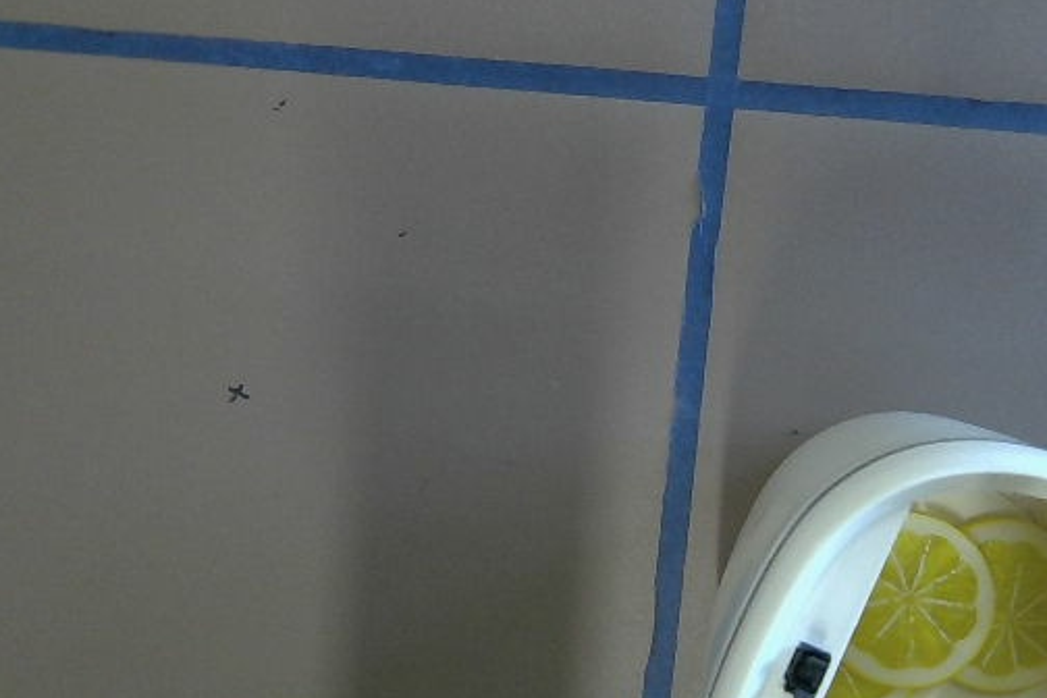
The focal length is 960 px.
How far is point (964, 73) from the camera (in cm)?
33.5
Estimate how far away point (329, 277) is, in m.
0.354
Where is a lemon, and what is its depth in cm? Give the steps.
Location: (1037, 628)
Opposite edges: (1019, 688), (1030, 522)
Size in the image = sqrt((1030 - 1019)^2 + (688 - 522)^2) = 166 px
Physical size: about 5.9 cm
Depth = focal length * physical size / size in the image = 960 * 5.9 / 166 = 34.1 cm
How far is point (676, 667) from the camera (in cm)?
35.4
